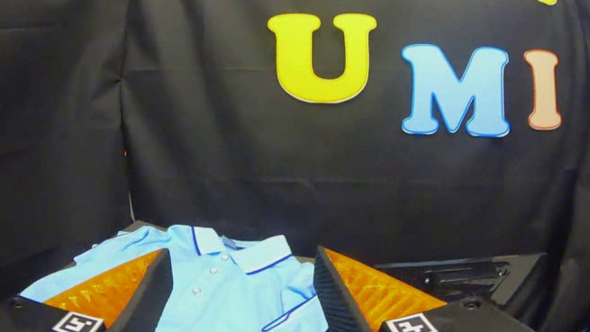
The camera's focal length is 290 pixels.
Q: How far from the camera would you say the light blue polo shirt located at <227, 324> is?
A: It's about 0.262 meters away.
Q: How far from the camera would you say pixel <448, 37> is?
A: It's about 0.701 meters away.
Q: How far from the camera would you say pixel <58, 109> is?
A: It's about 0.597 meters away.
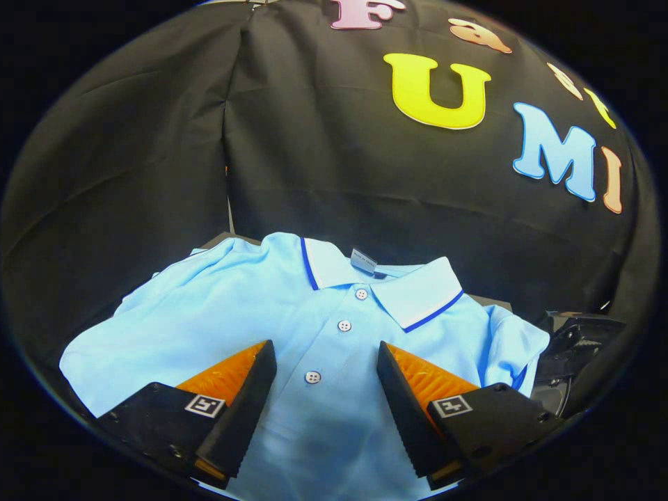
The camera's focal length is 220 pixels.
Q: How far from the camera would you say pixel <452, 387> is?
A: It's about 0.074 meters away.
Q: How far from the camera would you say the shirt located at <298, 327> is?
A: It's about 0.159 meters away.
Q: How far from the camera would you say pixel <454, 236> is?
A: It's about 0.643 meters away.
